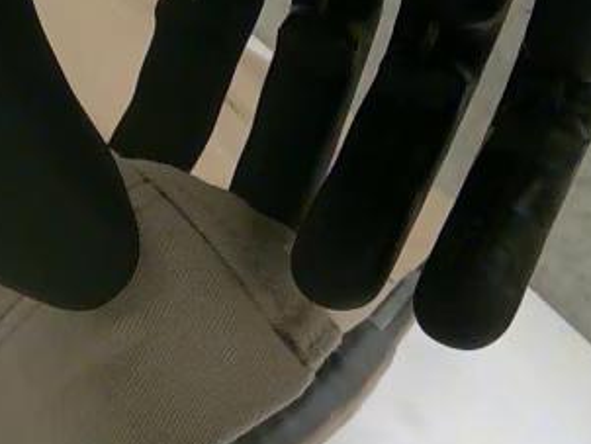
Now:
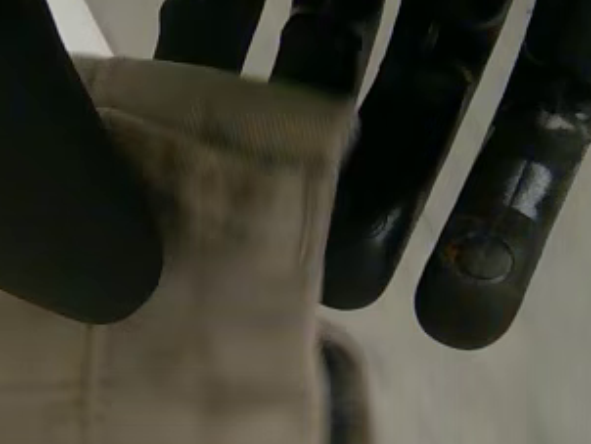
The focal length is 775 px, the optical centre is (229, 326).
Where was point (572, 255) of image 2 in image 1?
out of view
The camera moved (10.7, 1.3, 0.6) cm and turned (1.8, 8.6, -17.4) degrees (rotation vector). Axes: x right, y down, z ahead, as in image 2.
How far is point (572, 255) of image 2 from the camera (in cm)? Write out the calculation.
Same point in image 1: out of view, so can't triangulate
Depth by eye ≈ 55.9 cm
